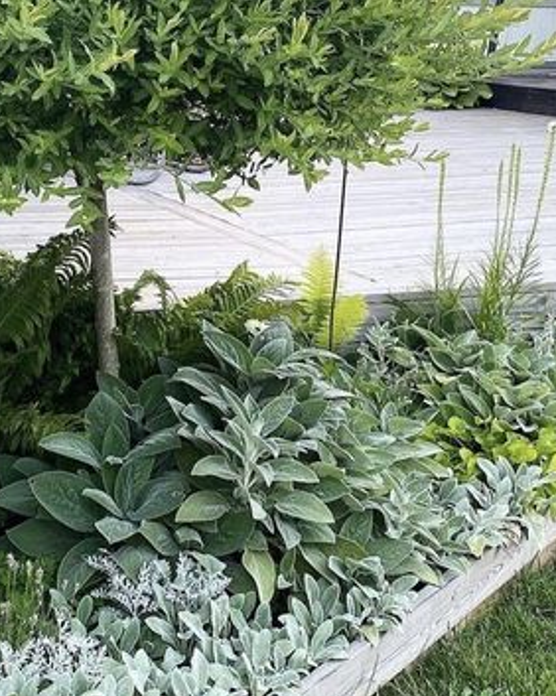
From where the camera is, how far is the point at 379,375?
3080 millimetres

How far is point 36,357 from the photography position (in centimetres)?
267

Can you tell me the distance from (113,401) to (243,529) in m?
0.43

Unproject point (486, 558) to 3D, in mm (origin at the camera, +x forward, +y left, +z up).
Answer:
(2630, -495, -504)

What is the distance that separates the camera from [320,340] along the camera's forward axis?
307cm

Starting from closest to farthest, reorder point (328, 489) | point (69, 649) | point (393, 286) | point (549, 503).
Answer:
point (69, 649) → point (328, 489) → point (549, 503) → point (393, 286)

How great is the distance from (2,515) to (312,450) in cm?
76

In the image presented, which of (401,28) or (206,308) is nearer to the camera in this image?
(401,28)

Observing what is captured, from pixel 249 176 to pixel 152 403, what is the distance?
57cm

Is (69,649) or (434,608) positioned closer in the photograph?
(69,649)

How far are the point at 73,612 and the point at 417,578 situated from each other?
78 centimetres

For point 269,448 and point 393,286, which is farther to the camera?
point 393,286

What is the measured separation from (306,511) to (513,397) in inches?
39.7

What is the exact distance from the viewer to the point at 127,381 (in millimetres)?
2845

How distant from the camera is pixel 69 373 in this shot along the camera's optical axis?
2.79 meters

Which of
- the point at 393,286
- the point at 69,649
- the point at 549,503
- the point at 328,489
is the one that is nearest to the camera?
the point at 69,649

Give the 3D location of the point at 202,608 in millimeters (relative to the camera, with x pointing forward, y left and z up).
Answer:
(2172, 157, -526)

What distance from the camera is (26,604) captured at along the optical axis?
2056mm

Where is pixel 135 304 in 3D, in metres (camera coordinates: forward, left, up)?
(3.28, 0.45, 0.14)

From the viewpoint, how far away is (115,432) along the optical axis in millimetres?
2306

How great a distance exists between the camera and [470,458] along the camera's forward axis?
2863 millimetres

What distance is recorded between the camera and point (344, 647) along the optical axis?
2.21 m

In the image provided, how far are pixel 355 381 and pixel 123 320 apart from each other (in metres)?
0.67
